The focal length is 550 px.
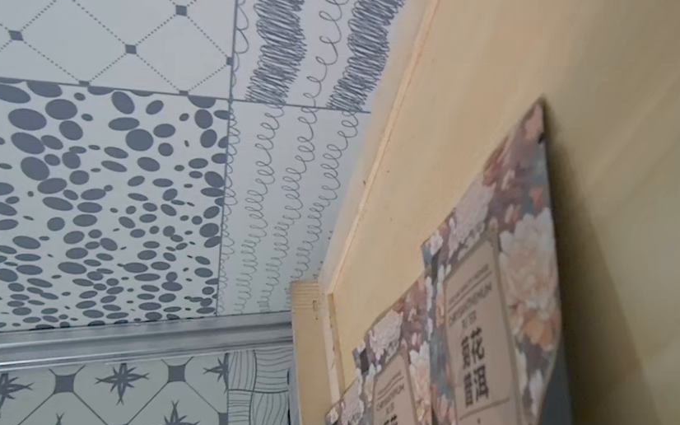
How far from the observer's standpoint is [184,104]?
407 millimetres

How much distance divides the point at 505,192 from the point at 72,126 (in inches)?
14.66

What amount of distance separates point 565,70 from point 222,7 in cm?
27.6

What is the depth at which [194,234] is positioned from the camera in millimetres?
557

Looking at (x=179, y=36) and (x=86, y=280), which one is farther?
(x=86, y=280)

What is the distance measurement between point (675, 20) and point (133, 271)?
58.7cm

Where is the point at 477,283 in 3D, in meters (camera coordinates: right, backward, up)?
(0.033, -0.126, -0.016)

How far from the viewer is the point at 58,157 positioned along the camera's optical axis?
0.45 meters

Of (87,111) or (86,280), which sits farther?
(86,280)

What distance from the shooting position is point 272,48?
1.209 feet

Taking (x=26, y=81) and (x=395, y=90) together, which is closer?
(x=395, y=90)

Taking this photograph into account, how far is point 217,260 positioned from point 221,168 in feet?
0.52

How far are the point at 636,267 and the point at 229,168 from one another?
41.3cm

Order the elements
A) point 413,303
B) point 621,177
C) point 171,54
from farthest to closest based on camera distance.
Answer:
point 171,54 → point 413,303 → point 621,177

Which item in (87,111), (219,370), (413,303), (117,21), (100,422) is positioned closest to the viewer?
(413,303)

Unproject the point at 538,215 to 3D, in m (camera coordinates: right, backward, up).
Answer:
(0.039, -0.102, 0.000)

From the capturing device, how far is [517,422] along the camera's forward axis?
106 millimetres

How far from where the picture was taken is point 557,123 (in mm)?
104

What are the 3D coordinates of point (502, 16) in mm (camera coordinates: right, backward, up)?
(39, -127, 44)

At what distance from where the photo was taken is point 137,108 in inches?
16.07

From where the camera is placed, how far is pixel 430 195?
17.0 cm

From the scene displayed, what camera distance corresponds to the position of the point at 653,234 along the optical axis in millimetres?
79

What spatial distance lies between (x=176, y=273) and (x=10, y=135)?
22.9 centimetres
